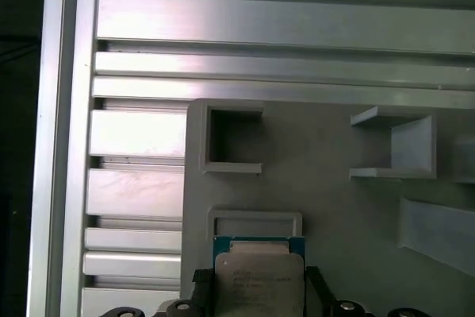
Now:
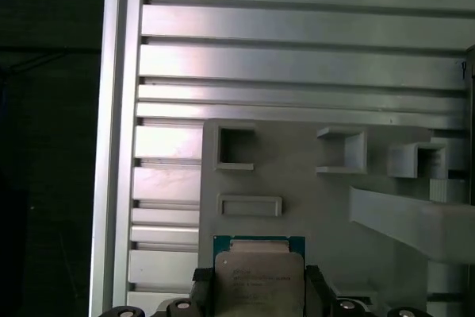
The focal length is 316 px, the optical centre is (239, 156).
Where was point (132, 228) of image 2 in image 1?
[87, 256]
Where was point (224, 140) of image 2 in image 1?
[218, 129]
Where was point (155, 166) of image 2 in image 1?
[120, 167]
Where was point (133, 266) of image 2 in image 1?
[88, 310]
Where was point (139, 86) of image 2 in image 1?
[98, 54]
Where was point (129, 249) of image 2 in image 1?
[82, 285]
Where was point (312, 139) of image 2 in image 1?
[345, 128]
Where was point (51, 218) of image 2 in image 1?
hidden
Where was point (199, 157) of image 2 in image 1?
[182, 155]
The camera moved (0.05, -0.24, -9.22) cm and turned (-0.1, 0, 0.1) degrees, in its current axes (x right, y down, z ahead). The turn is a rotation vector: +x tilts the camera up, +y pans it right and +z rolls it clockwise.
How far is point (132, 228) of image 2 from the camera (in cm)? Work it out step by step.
Match in image 1: (87, 256)
Lens distortion: small
Corrected for the turn = (87, 256) rotated by (0.1, 0, -0.1) degrees = (87, 256)
Parallax in x = 87 - 132 = -45 px
Pixels from centre = 87 - 239 = -152 px
Depth = (focal length * move right - pixels from centre * move ahead) / parallax = (316 * 0.05 - (-152) * (-9.22)) / (-45) = (15.8 - 1401.44) / (-45) = -1385.64 / (-45) = 30.8 cm
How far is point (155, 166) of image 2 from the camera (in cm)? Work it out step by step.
Match in image 1: (120, 167)
Lens distortion: small
Corrected for the turn = (120, 167) rotated by (0.1, 0, -0.1) degrees = (120, 167)
Parallax in x = 120 - 155 = -35 px
Pixels from centre = 120 - 239 = -119 px
Depth = (focal length * move right - pixels from centre * move ahead) / parallax = (316 * 0.05 - (-119) * (-9.22)) / (-35) = (15.8 - 1097.18) / (-35) = -1081.38 / (-35) = 30.9 cm
